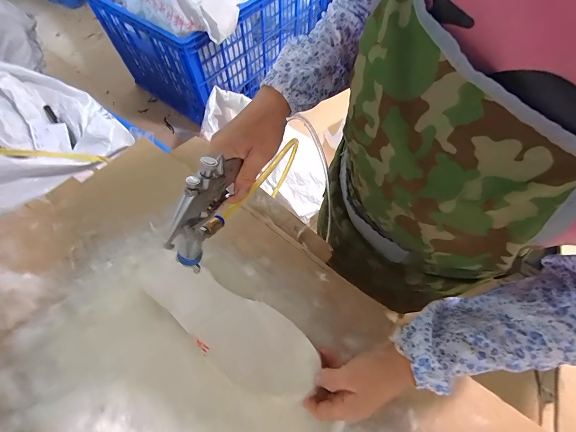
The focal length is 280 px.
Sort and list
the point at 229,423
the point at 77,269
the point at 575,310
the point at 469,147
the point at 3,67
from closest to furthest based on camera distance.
the point at 469,147 < the point at 575,310 < the point at 229,423 < the point at 77,269 < the point at 3,67

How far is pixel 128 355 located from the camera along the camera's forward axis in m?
0.352

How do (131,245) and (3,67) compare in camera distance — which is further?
(3,67)

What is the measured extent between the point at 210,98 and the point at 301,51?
95.5cm

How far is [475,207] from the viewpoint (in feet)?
0.686

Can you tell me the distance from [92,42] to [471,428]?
8.544 feet

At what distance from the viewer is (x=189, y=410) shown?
1.080 feet

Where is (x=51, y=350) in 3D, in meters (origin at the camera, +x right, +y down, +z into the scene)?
(-0.297, 0.170, 0.355)

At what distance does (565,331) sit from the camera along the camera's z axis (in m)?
0.250

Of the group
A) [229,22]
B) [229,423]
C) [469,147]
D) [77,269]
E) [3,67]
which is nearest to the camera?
[469,147]

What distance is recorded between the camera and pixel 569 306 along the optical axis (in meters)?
0.257

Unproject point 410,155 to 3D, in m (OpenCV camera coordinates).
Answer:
(0.103, -0.051, 0.238)

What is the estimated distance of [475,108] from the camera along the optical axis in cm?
18.4

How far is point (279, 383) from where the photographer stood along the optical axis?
0.332m

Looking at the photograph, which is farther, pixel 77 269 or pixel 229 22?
pixel 229 22

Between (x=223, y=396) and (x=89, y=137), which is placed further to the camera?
(x=89, y=137)

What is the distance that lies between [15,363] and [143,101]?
5.136 ft

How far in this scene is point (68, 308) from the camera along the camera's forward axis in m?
0.385

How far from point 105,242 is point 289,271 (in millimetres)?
285

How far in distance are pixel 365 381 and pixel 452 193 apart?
7.89 inches

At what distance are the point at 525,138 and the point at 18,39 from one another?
1.389m

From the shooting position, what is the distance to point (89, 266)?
1.360 feet

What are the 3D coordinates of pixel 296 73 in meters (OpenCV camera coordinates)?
(0.009, -0.150, 0.297)
